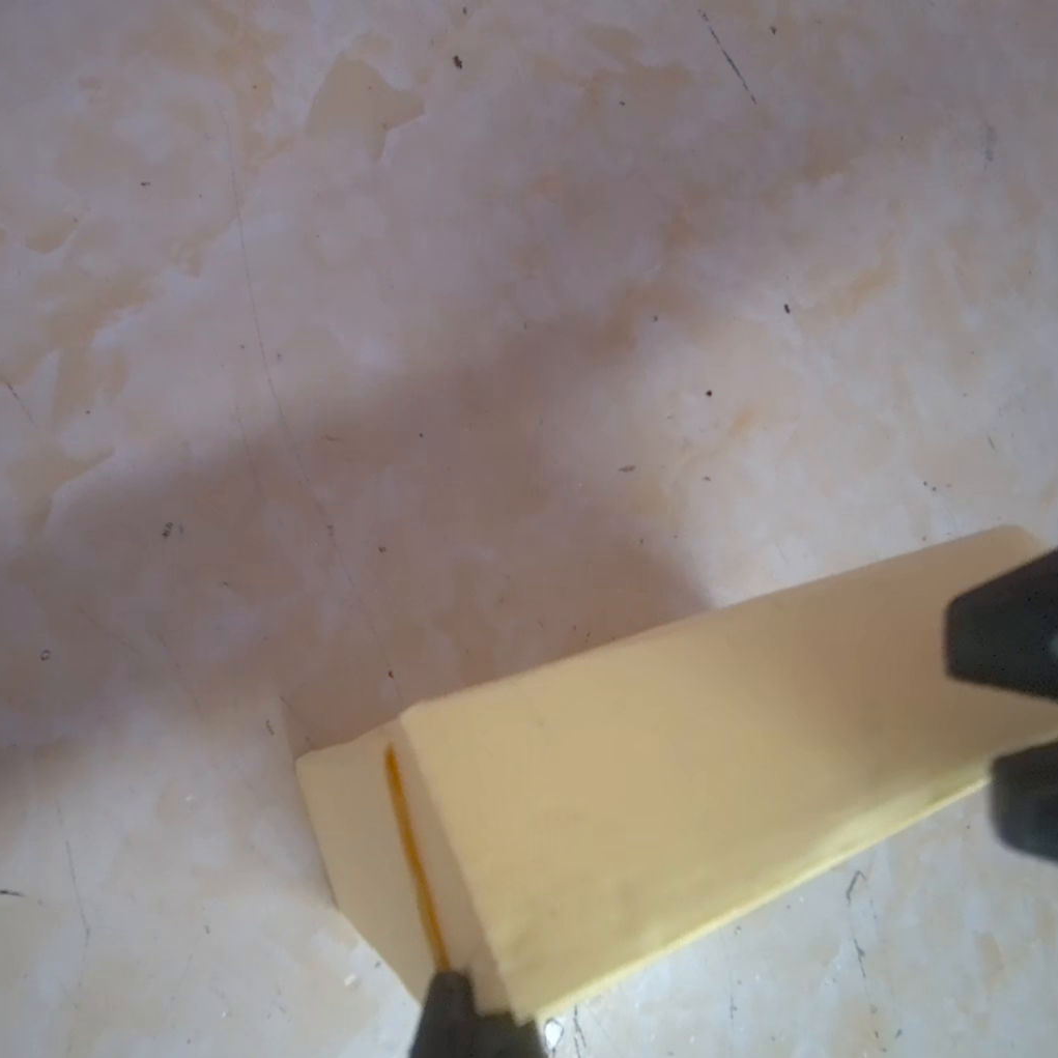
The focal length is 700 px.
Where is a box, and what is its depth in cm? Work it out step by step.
Location: (651, 774)
Opposite edges: (656, 628), (751, 910)
Size in the image = sqrt((751 - 656)^2 + (910 - 628)^2) = 298 px
Actual size: about 4.1 cm
Distance from the camera = focal length * actual size / size in the image = 700 * 4.1 / 298 = 9.6 cm
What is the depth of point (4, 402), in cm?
17.8
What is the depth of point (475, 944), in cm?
8.5
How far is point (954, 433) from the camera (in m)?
0.31
